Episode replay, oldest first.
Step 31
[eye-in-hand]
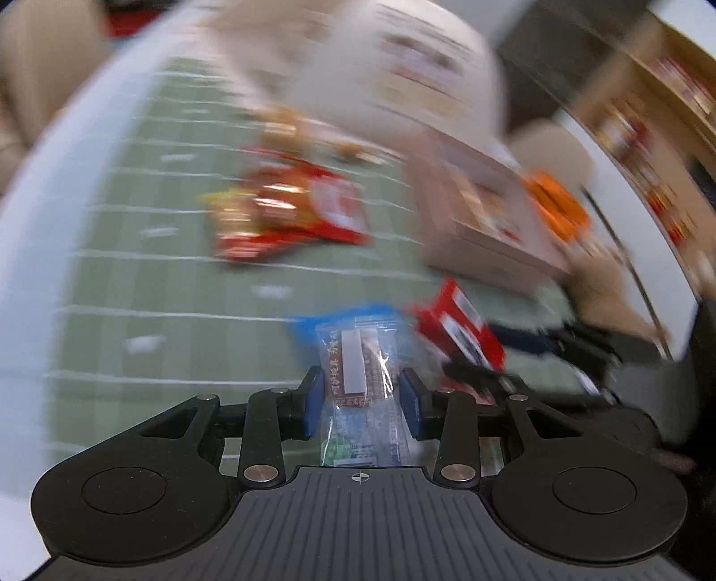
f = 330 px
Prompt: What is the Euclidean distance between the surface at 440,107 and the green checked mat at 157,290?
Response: roughly 435 mm

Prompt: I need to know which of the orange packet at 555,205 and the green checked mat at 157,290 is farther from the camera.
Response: The orange packet is further.

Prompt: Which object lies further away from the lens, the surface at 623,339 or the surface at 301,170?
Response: The farther one is the surface at 301,170.

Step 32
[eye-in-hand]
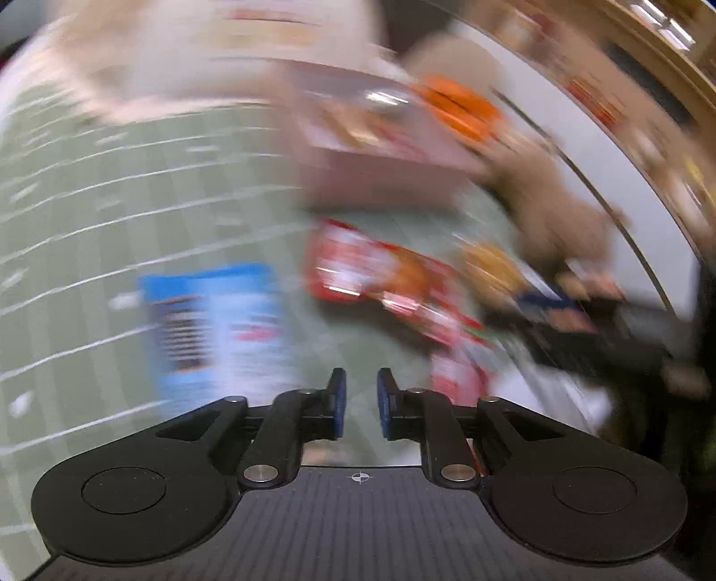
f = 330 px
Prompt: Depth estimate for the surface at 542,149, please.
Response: Roughly 401 mm from the viewpoint.

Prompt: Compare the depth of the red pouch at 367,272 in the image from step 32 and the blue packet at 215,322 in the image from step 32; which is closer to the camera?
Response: The blue packet is in front.

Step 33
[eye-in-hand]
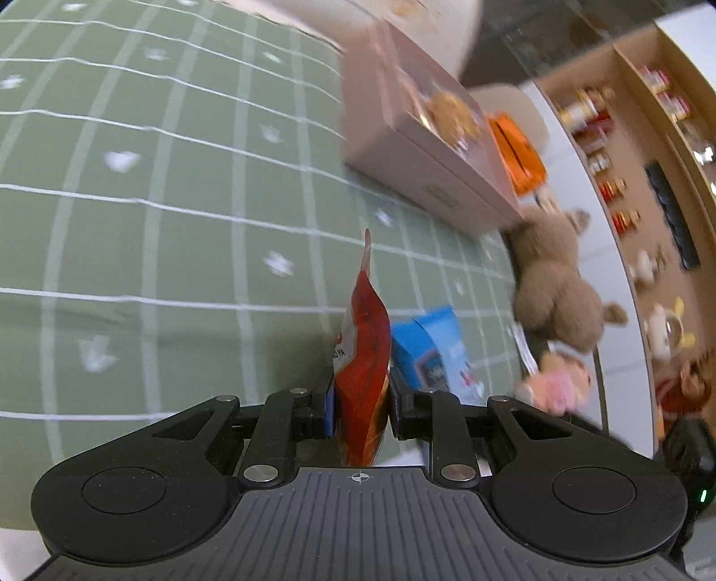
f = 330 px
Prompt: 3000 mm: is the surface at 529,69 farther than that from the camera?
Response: No

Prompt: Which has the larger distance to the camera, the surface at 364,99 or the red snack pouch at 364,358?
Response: That would be the surface at 364,99.

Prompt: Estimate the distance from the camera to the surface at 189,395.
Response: 124 mm.

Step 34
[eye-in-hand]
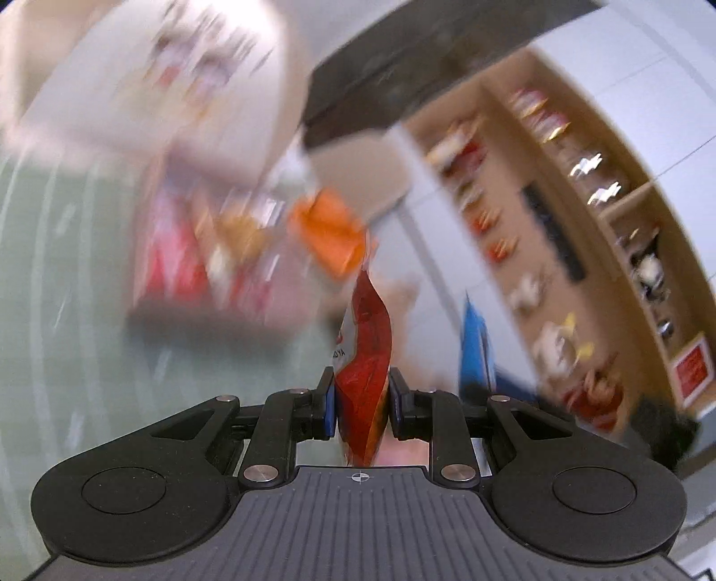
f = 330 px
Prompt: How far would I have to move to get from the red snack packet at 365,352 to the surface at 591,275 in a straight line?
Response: 1405 mm

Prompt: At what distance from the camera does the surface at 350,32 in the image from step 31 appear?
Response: It's roughly 335 mm from the lens.

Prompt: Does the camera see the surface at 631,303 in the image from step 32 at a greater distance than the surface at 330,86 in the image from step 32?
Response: No

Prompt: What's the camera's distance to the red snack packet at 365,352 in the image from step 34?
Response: Close to 119 mm.

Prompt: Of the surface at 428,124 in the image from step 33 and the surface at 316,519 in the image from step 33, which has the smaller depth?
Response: That would be the surface at 316,519 in the image from step 33.

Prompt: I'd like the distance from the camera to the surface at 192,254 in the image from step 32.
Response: 219 mm.

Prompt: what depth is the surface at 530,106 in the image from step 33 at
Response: That's 1073 mm.

